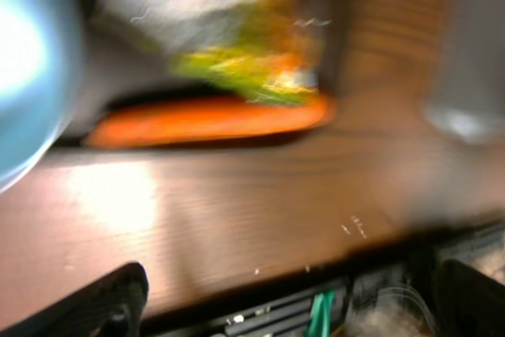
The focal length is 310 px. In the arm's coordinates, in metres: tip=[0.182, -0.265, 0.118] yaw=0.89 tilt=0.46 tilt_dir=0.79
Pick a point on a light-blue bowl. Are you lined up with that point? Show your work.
Light-blue bowl: pixel (36, 36)
Spot straight below the gripper: (204, 135)
Error right in the picture ≈ -0.069 m
Error up in the picture ≈ 0.061 m
Picture right, in the arm's axes = (cos(yaw), sin(yaw)) = (cos(0.89), sin(0.89)) = (0.629, 0.777)
Picture up, in the arm's axes = (-sin(yaw), cos(yaw)) = (-0.777, 0.629)
Move = error right × picture right + error up × picture up = -0.069 × (0.629, 0.777) + 0.061 × (-0.777, 0.629) = (-0.091, -0.015) m
Goal = tip + move = (0.182, -0.265) + (-0.091, -0.015) = (0.091, -0.280) m
Distance to move = √((-0.091)² + (-0.015)²) = 0.092 m
Lined up (within 0.02 m)? 0.092 ≥ 0.02, so no
